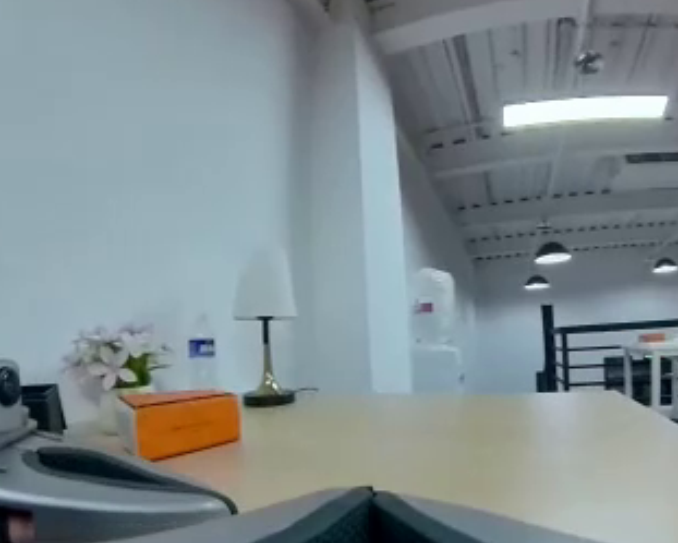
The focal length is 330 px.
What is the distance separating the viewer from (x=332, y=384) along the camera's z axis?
1215 millimetres

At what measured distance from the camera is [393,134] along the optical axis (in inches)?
71.22

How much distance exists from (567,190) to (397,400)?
437.7 cm

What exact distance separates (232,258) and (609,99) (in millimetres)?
2353

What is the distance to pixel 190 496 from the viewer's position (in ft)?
0.327

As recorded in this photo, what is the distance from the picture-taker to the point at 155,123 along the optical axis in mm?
826

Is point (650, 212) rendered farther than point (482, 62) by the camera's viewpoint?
Yes

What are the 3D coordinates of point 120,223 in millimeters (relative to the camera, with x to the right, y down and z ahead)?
(-507, -124, 719)

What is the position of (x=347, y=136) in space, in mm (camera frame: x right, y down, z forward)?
(29, -580, 1396)

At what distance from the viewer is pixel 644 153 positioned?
2.569m

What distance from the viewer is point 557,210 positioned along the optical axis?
3.848m

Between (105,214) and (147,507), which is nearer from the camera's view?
(147,507)

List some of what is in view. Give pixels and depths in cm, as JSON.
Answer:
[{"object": "orange box", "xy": [179, 421], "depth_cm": 38.5}]

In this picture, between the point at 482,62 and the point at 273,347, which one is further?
the point at 482,62

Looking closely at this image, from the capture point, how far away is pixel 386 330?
135.6 centimetres

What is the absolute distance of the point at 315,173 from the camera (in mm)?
1425

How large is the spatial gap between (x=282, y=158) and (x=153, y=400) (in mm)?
1085

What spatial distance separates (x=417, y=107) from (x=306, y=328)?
7.604 feet
